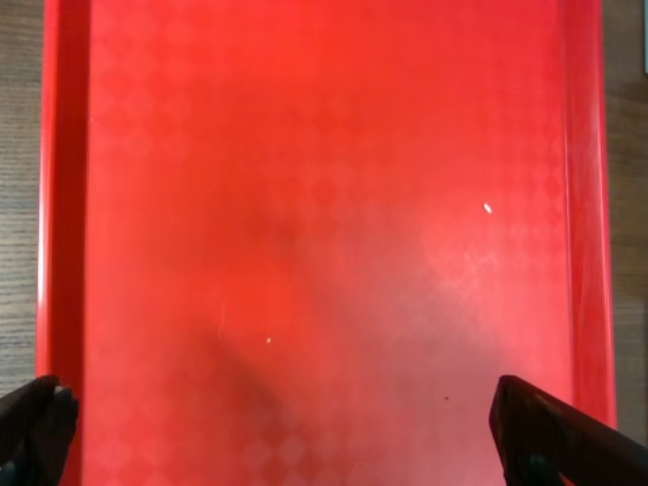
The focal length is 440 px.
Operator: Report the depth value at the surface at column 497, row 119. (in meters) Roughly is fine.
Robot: 0.26 m
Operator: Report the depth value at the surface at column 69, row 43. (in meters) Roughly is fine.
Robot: 0.17 m
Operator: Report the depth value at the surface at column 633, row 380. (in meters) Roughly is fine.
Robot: 0.30 m
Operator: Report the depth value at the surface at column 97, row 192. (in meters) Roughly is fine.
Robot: 0.18 m
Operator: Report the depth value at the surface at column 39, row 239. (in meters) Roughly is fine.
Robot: 0.15 m
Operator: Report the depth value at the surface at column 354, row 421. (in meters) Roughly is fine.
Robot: 0.22 m
